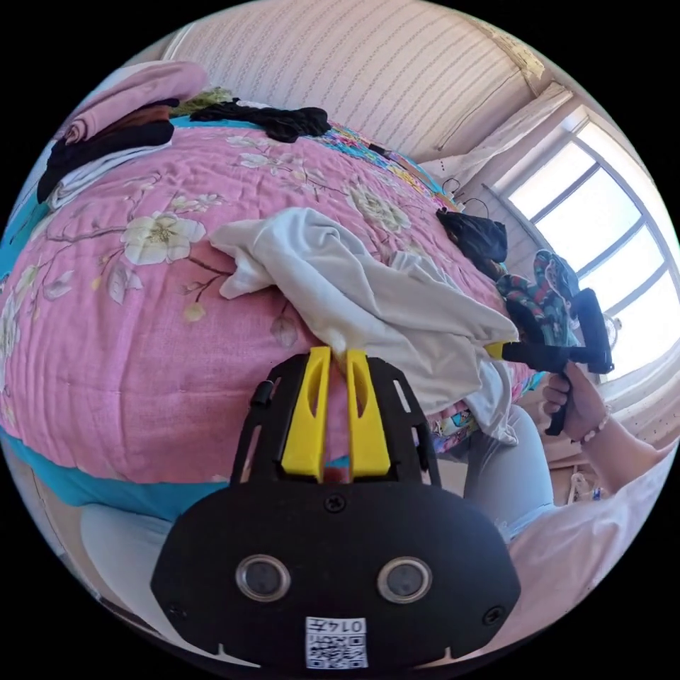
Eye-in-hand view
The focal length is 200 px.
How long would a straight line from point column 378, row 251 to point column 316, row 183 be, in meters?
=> Around 0.187 m.
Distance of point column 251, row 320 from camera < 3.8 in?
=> Nope
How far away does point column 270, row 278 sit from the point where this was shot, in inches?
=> Roughly 5.8 in from the viewpoint.
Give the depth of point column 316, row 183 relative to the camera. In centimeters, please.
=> Depth: 28.0 cm.
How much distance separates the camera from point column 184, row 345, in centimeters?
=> Depth: 10.7 cm.
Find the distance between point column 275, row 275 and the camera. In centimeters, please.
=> About 14.1 cm from the camera.
